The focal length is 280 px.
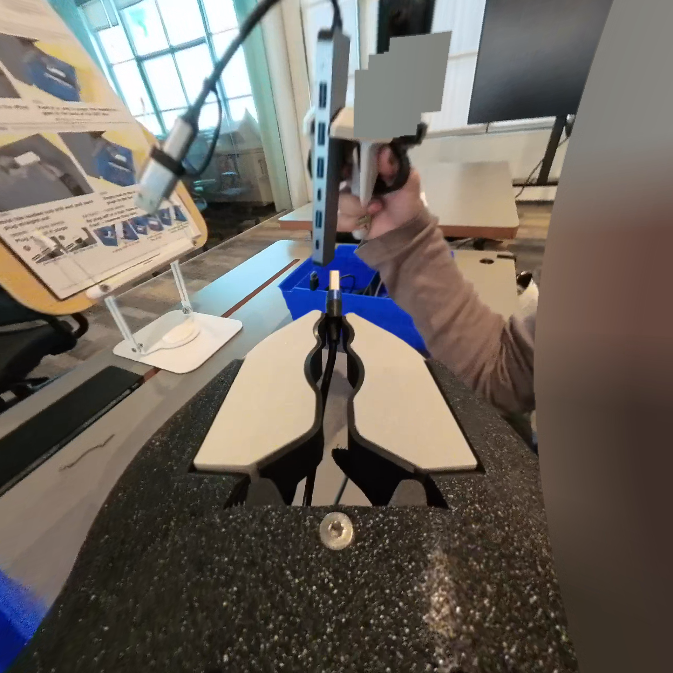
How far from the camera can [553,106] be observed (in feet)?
6.57

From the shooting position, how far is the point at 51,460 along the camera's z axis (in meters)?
0.38

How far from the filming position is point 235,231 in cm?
364.2

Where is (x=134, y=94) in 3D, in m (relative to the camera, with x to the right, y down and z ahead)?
(-3.239, -3.873, 4.525)

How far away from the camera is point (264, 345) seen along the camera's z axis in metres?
0.10

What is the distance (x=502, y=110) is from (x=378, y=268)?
268.2 centimetres

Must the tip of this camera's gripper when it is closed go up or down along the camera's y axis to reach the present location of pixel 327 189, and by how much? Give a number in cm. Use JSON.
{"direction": "up", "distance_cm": 9.0}

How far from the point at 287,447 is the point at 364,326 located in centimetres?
6.0

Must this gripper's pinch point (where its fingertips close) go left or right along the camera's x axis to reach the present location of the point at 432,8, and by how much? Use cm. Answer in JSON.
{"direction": "right", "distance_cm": 7.5}

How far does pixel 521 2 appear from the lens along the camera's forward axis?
1798mm

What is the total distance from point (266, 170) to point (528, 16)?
10.496 feet

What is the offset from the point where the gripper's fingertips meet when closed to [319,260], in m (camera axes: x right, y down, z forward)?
(-0.012, -0.050, 0.082)

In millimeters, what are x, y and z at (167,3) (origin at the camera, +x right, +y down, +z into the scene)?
(-2181, -4283, 3634)

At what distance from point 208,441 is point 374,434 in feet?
0.13

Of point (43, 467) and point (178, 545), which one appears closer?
point (178, 545)

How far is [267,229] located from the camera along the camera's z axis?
12.237 ft

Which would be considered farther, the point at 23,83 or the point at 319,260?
the point at 23,83

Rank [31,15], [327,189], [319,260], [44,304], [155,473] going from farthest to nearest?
[31,15] > [44,304] > [319,260] > [327,189] > [155,473]

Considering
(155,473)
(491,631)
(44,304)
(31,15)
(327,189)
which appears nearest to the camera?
(491,631)

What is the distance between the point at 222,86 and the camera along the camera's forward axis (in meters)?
3.93

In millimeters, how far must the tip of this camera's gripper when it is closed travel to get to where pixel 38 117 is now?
546

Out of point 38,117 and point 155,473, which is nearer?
point 155,473

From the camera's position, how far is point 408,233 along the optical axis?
11.97 inches

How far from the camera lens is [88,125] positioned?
16.96 inches

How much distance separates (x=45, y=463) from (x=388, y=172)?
0.55 meters

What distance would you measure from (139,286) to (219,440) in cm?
312.0

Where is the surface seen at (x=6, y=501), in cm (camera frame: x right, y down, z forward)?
(-39.9, 19.9, 34.1)
